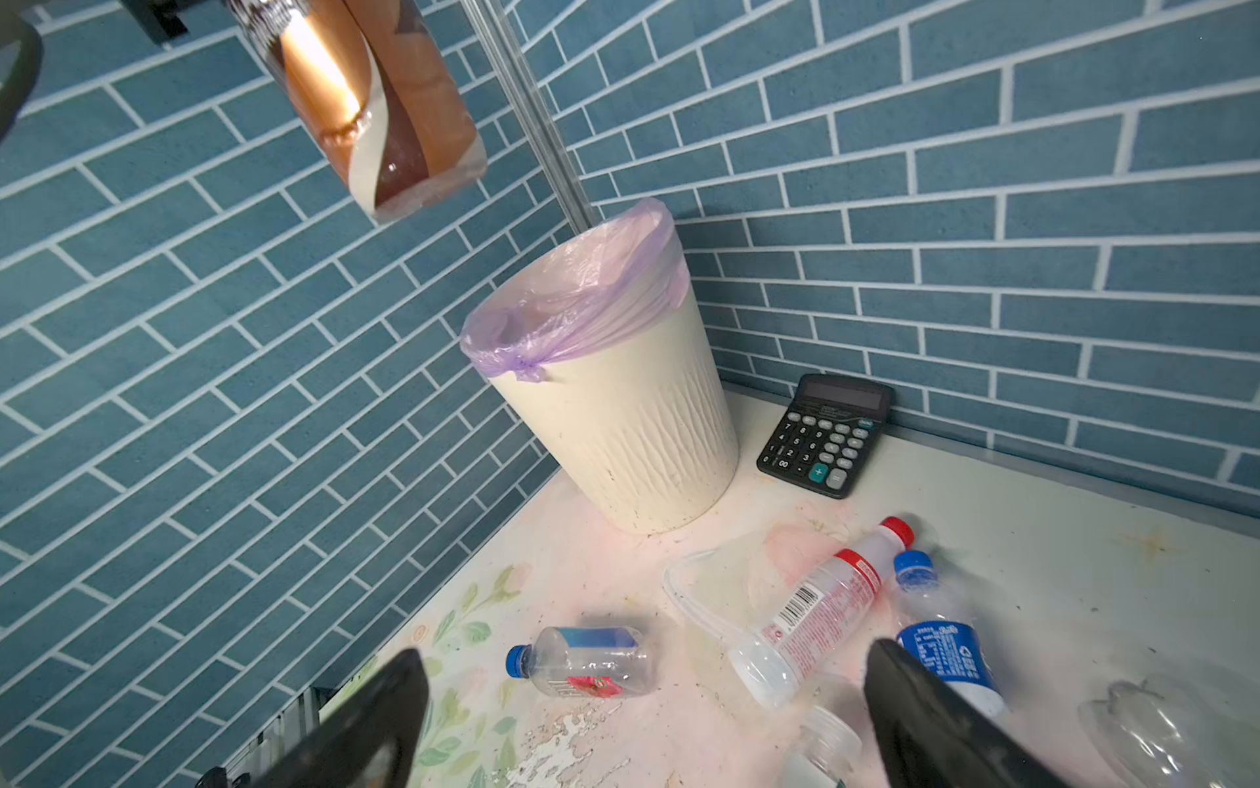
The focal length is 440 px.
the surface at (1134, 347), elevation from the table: 13.1 cm
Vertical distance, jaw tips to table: 35.3 cm
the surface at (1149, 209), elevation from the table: 23.5 cm
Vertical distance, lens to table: 44.2 cm
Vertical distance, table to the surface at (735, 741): 0.0 cm
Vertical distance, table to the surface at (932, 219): 23.6 cm
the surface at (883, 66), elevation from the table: 35.4 cm
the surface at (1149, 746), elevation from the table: 4.3 cm
